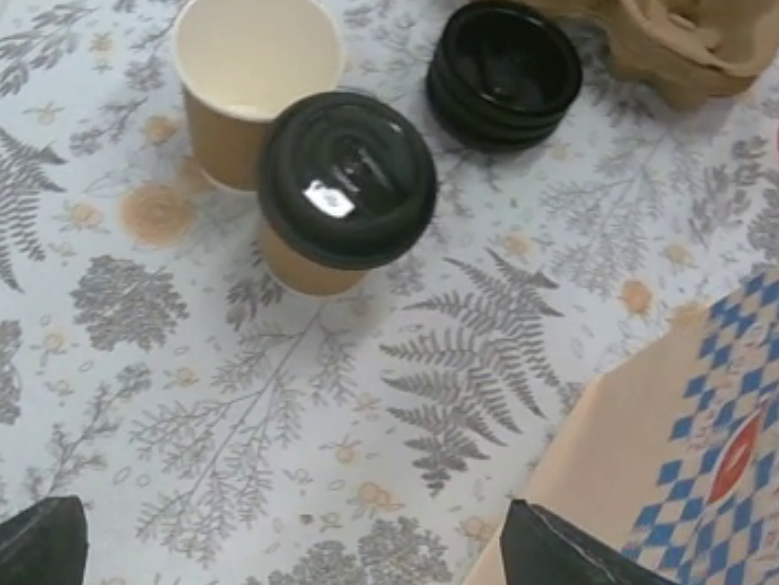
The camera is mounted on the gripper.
Work out how far the takeout coffee at (346, 166) is from the camera's viewpoint. [cm] Number only.
40.1
Jaw opening for the takeout coffee at (346, 166), in cm? Number only.
8.4
The takeout coffee at (346, 166) from the brown cup carrier at (687, 7), distance, in cm? Number only.
32.8
